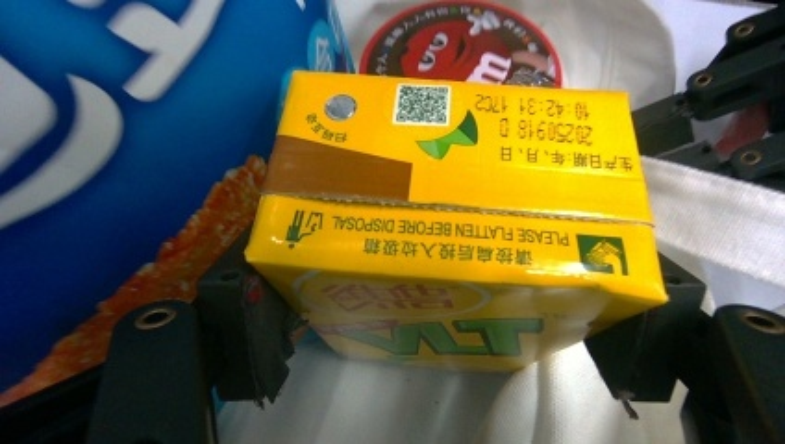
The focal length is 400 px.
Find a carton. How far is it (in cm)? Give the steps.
Location: (450, 243)
Edge pixels: (258, 211), (652, 238)
Size in pixels = √((652 - 258)² + (238 - 211)²) = 395 px
Actual size ≈ 5.6 cm
Distance = focal length · actual size / size in pixels = 400 · 5.6 / 395 = 5.7 cm
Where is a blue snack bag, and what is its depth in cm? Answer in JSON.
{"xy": [143, 82], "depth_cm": 5.7}
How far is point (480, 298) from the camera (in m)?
0.061
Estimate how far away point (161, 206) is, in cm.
6.7
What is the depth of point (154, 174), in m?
0.063
